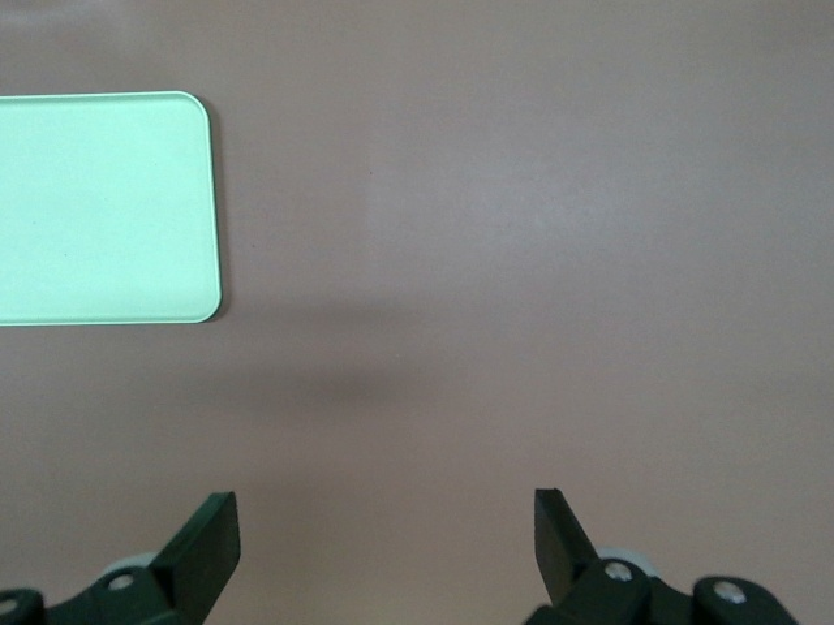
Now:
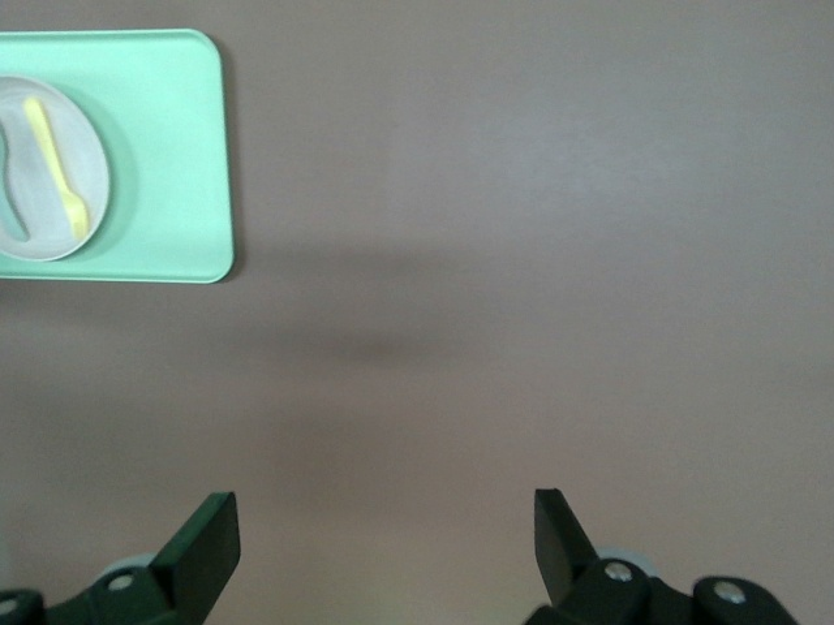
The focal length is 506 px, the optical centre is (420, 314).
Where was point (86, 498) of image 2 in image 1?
[66, 548]
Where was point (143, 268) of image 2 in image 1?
[131, 312]
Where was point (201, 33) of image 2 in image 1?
[189, 94]
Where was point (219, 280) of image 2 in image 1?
[206, 320]
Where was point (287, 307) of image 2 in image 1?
[272, 343]
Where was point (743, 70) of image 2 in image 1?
[670, 120]
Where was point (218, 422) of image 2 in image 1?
[205, 460]
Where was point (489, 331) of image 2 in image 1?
[464, 357]
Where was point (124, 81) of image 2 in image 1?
[116, 138]
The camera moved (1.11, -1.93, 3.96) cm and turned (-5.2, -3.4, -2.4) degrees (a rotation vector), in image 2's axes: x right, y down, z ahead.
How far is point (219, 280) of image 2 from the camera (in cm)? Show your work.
Match in image 1: (206, 320)
Lens distortion: small
Corrected for the turn = (206, 320) rotated by (5.2, 3.4, 2.4) degrees = (241, 266)
Parallax in x = 241 - 219 = 22 px
Pixels from centre = 241 - 420 = -179 px
Depth = (focal length * move right - pixels from centre * move ahead) / parallax = (506 * 1.11 - (-179) * 3.96) / 22 = (561.66 - (-708.84)) / 22 = 1270.5 / 22 = 57.8 cm
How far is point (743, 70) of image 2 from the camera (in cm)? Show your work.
Match in image 1: (670, 120)
Lens distortion: small
Corrected for the turn = (670, 120) rotated by (5.2, 3.4, 2.4) degrees = (729, 70)
Parallax in x = 729 - 743 = -14 px
Pixels from centre = 729 - 420 = 309 px
Depth = (focal length * move right - pixels from centre * move ahead) / parallax = (506 * 1.11 - 309 * 3.96) / (-14) = (561.66 - 1223.64) / (-14) = -661.98 / (-14) = 47.3 cm
